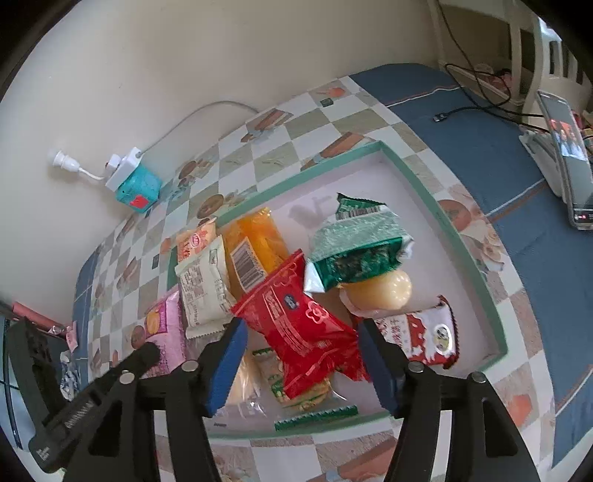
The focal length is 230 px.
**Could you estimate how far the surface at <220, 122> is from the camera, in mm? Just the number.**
391

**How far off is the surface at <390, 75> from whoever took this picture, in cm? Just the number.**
30.4

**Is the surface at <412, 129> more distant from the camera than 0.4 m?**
no

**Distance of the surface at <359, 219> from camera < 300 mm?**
yes

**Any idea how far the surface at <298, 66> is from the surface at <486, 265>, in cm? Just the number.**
45.1

